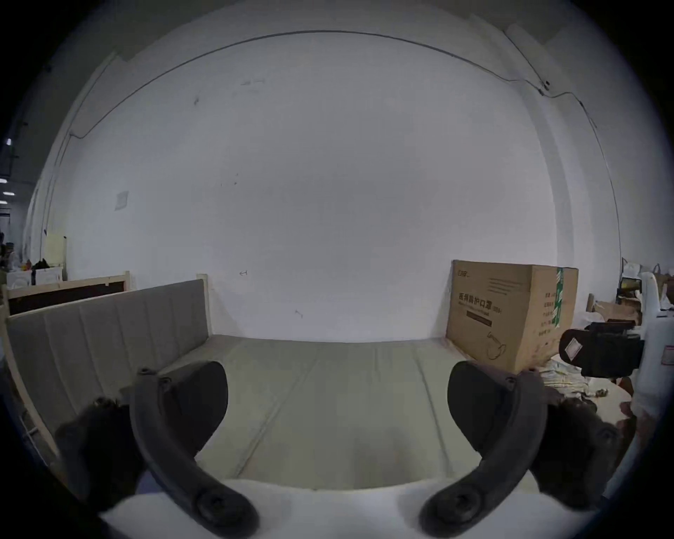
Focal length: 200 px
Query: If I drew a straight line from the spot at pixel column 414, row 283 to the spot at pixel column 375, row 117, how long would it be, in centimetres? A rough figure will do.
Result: It's about 110 cm.
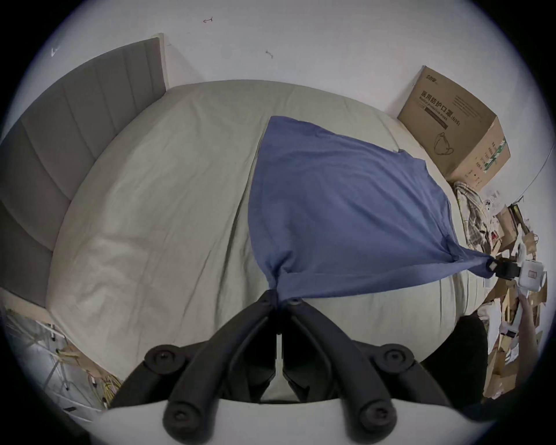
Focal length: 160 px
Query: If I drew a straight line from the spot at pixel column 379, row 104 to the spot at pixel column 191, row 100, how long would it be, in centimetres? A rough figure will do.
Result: It's about 110 cm.
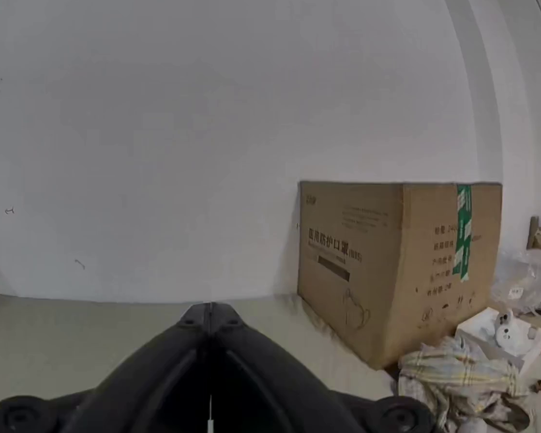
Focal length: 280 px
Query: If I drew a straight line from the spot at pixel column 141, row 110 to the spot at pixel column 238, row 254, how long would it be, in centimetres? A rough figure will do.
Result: It's about 71 cm.
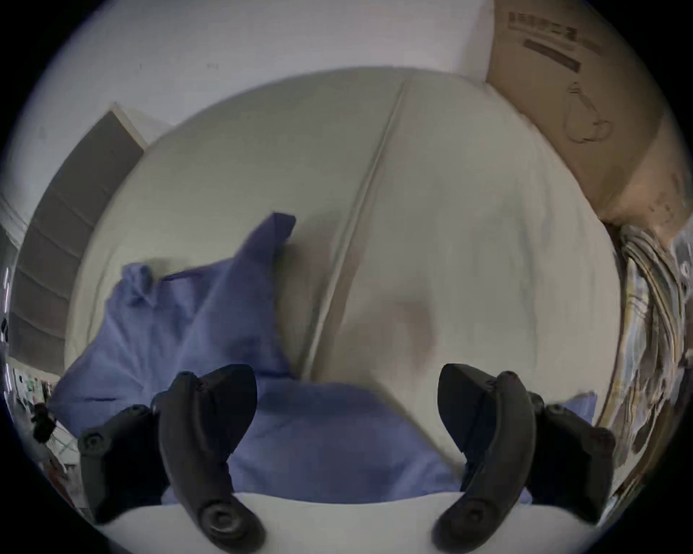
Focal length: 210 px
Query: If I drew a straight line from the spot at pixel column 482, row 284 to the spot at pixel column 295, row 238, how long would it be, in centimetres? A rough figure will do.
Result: It's about 15 cm.
